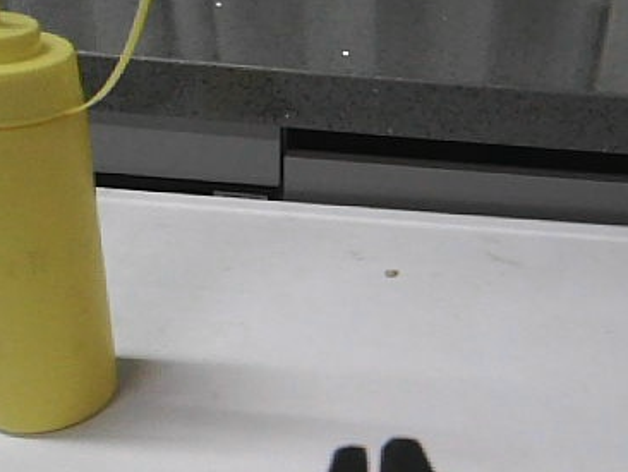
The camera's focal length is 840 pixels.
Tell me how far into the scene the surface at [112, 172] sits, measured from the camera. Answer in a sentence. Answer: The camera is separated from the surface at [112, 172] by 61.7 centimetres.
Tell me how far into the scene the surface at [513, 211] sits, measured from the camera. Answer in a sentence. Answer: The camera is separated from the surface at [513, 211] by 59.3 centimetres.
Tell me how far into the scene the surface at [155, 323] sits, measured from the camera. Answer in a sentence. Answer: The camera is separated from the surface at [155, 323] by 46.2 centimetres.
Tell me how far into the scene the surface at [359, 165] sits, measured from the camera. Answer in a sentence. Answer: The camera is separated from the surface at [359, 165] by 59.3 centimetres.
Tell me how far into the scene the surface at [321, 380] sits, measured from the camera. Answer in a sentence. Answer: The camera is separated from the surface at [321, 380] by 41.9 centimetres.
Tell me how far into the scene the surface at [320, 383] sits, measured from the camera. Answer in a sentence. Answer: The camera is separated from the surface at [320, 383] by 41.6 centimetres.
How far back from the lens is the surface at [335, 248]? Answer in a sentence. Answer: Measured from the camera, the surface at [335, 248] is 54.1 centimetres away.
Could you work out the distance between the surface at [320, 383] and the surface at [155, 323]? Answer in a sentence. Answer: The direct distance between the surface at [320, 383] and the surface at [155, 323] works out to 10.3 centimetres.
